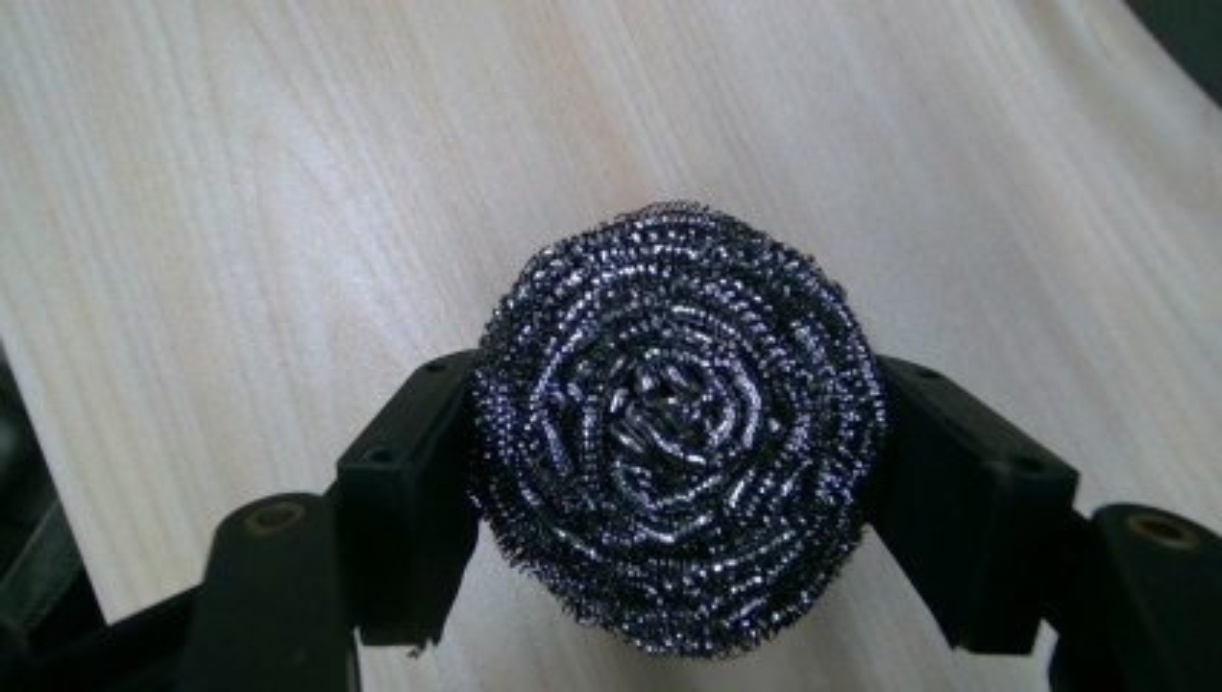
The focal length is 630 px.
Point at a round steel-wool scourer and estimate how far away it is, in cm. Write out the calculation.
Pixel: (675, 384)
Edge pixels: (579, 620), (769, 241)
Size in pixels = √((769 - 579)² + (620 - 241)²) = 424 px
Physical size ≈ 5.4 cm
Depth = focal length × physical size / size in pixels = 630 × 5.4 / 424 = 8.0 cm
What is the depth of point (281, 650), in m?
0.05
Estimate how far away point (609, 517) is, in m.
0.08
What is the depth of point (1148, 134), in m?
0.12
